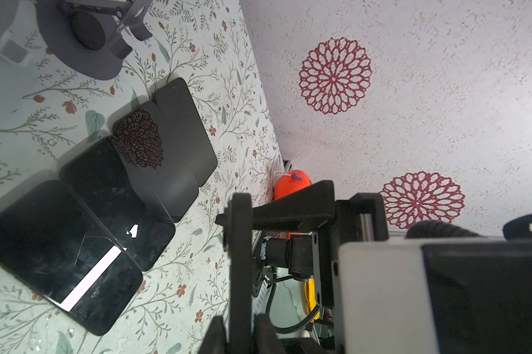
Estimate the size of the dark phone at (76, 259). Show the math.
Physical span ≈ 14.4 cm
Edge pixels: (8, 207), (130, 300)
Span in pixels = √((130 - 8)² + (300 - 207)²) = 153 px
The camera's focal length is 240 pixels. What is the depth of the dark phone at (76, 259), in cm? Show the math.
Distance from the camera = focal length · physical span / span in pixels = 240 · 14.4 / 153 = 22.6 cm
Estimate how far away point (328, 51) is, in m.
0.579
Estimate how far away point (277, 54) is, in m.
0.619
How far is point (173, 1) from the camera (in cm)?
35.9
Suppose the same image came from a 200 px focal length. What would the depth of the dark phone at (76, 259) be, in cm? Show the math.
Distance from the camera = focal length · physical span / span in pixels = 200 · 14.4 / 153 = 18.8 cm
